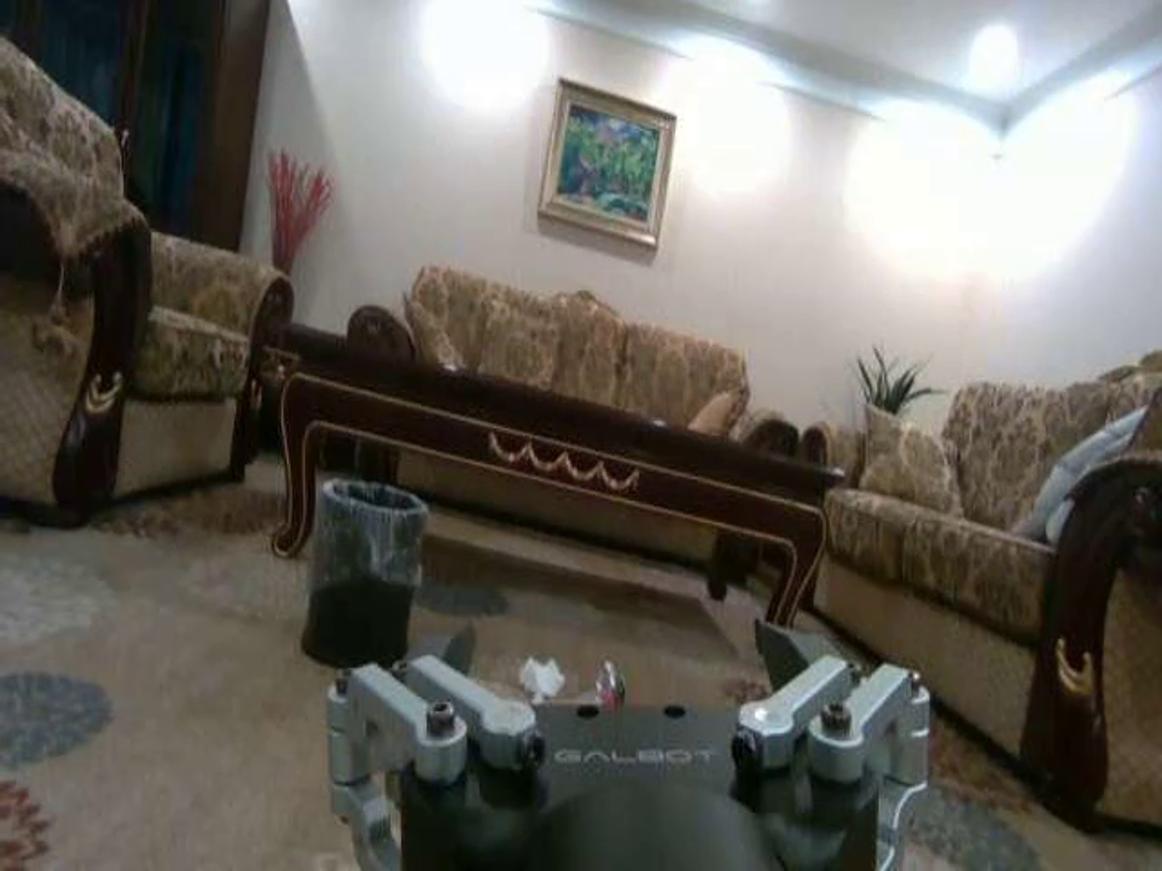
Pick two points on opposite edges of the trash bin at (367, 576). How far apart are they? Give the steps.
Real size: about 21.8 cm
Edge pixels: (311, 569), (419, 583)
Size in pixels = sqrt((419 - 311)^2 + (583 - 569)^2) = 109 px
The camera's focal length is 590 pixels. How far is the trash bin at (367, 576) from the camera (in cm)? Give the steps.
Depth = focal length * real size / size in pixels = 590 * 21.8 / 109 = 118.0 cm
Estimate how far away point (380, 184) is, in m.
3.63
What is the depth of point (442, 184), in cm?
365.6
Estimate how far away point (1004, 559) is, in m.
1.54
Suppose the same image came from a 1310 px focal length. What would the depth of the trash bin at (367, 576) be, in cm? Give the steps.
Depth = focal length * real size / size in pixels = 1310 * 21.8 / 109 = 262.0 cm
